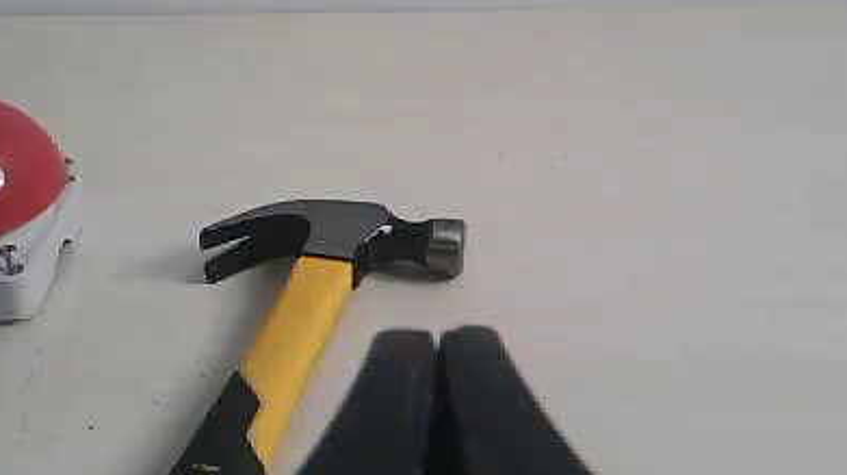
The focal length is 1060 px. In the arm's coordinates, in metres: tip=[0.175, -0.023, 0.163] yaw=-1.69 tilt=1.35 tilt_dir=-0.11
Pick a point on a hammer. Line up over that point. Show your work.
Hammer: at (306, 315)
Spot straight below the gripper: below the picture
Gap right in the picture ≈ -0.049 m
Gap up in the picture ≈ 0.214 m
Picture right, in the arm's axes = (cos(yaw), sin(yaw)) = (cos(-1.69), sin(-1.69)) = (-0.119, -0.993)
Picture up, in the arm's axes = (-sin(yaw), cos(yaw)) = (0.993, -0.119)
Move = gap right × picture right + gap up × picture up = -0.049 × (-0.119, -0.993) + 0.214 × (0.993, -0.119) = (0.218, 0.023) m
Target = tip + move = (0.175, -0.023) + (0.218, 0.023) = (0.393, 0.000) m
Length of the move = √(0.218² + 0.023²) = 0.219 m
Lined up before the move (within 0.02 m)? 0.219 ≥ 0.02, so no
